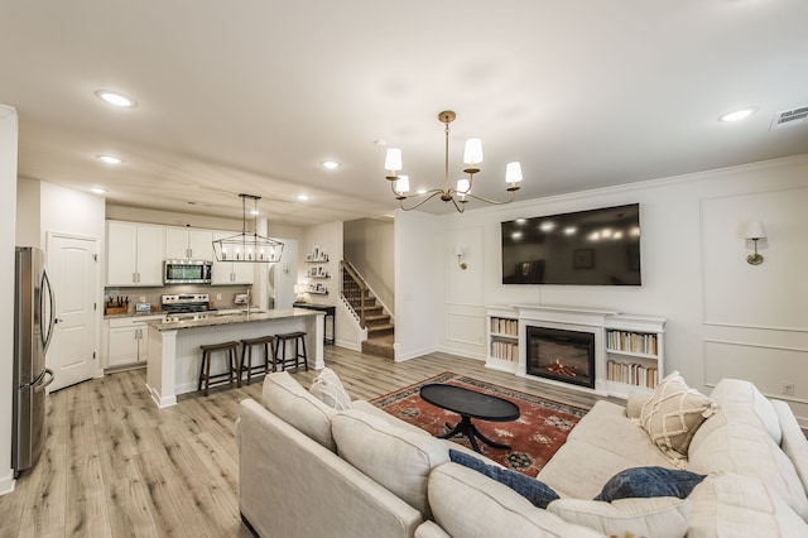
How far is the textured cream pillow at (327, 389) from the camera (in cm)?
223.4
